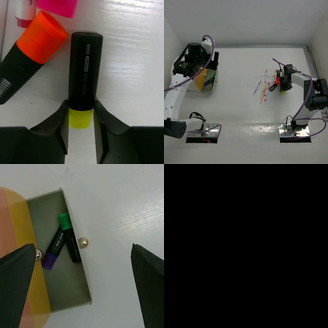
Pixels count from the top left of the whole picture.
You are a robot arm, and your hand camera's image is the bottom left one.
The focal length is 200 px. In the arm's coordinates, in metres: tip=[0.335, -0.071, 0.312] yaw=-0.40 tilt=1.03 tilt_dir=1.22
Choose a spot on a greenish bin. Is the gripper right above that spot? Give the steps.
Greenish bin: at (73, 289)
Where the gripper would land: (97, 253)
Gap right in the image ~ -0.045 m
Gap up in the image ~ -0.071 m
Image right, in the arm's axes = (cos(yaw), sin(yaw)) = (cos(-0.40), sin(-0.40)) = (0.921, -0.389)
Image up, in the arm's axes = (-sin(yaw), cos(yaw)) = (0.389, 0.921)
Move = gap right * image right + gap up * image up = -0.045 * (0.921, -0.389) + (-0.071) * (0.389, 0.921) = (-0.069, -0.048) m
Goal = tip + move = (0.335, -0.071) + (-0.069, -0.048) = (0.266, -0.119) m
Length of the move = sqrt((-0.069)**2 + (-0.048)**2) = 0.084 m
Lined up (within 0.02 m)? 0.084 >= 0.02, so no
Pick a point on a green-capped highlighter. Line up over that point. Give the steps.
Green-capped highlighter: at (69, 235)
Where the gripper would land: (97, 253)
Gap right in the image ~ -0.053 m
Gap up in the image ~ 0.035 m
Image right, in the arm's axes = (cos(yaw), sin(yaw)) = (cos(-0.40), sin(-0.40)) = (0.921, -0.389)
Image up, in the arm's axes = (-sin(yaw), cos(yaw)) = (0.389, 0.921)
Move = gap right * image right + gap up * image up = -0.053 * (0.921, -0.389) + 0.035 * (0.389, 0.921) = (-0.035, 0.053) m
Goal = tip + move = (0.335, -0.071) + (-0.035, 0.053) = (0.300, -0.018) m
Length of the move = sqrt((-0.035)**2 + 0.053**2) = 0.064 m
Lined up before moving (within 0.02 m)? 0.064 >= 0.02, so no
